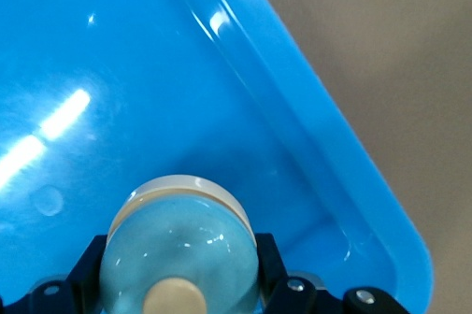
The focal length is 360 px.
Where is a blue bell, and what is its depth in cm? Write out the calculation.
Location: (178, 250)
Endpoints: (102, 257), (257, 257)
Size in pixels = 257 − 102 = 155 px
Real size ≈ 5.3 cm
Depth = focal length × real size ÷ size in pixels = 360 × 5.3 ÷ 155 = 12.3 cm
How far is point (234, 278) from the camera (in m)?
0.12
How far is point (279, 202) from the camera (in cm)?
17.0
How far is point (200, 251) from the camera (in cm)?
11.6
